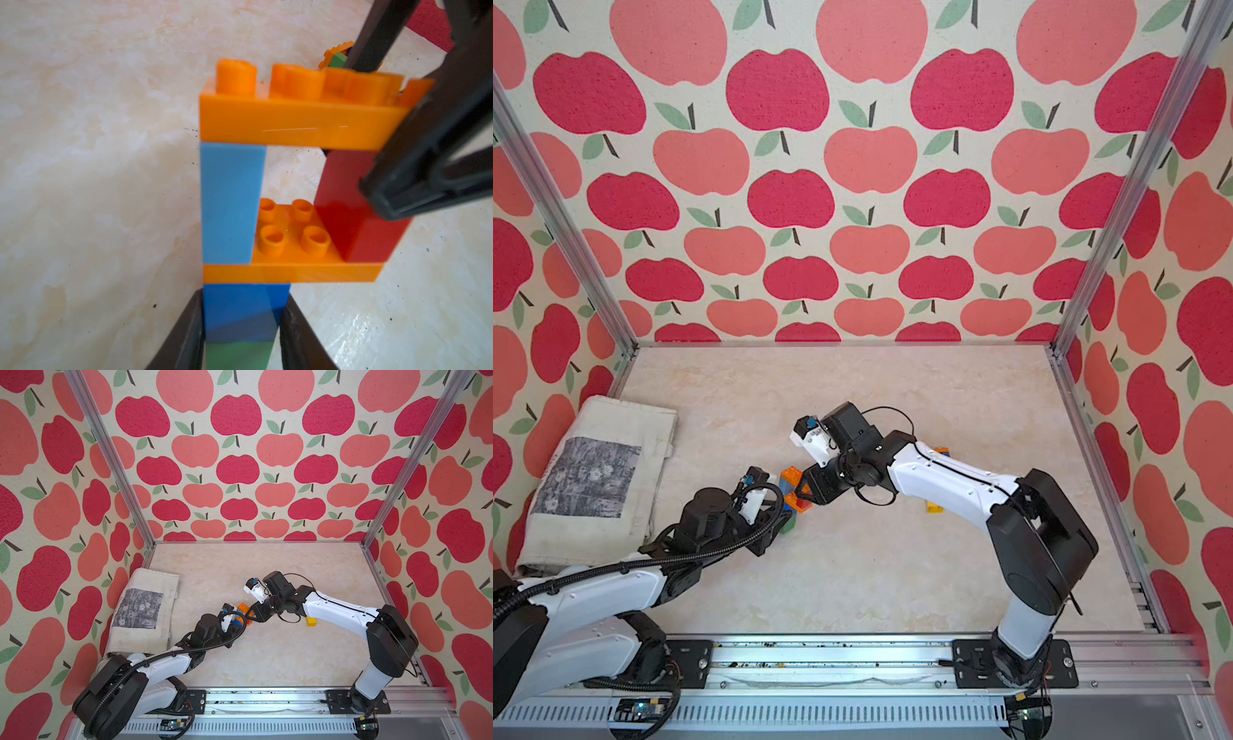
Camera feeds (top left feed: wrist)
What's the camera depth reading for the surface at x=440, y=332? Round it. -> ~6 inches.
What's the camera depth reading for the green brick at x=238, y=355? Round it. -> ~4 inches.
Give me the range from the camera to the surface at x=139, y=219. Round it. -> ~6 inches.
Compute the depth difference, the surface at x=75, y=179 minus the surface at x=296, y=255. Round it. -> ~4 inches.
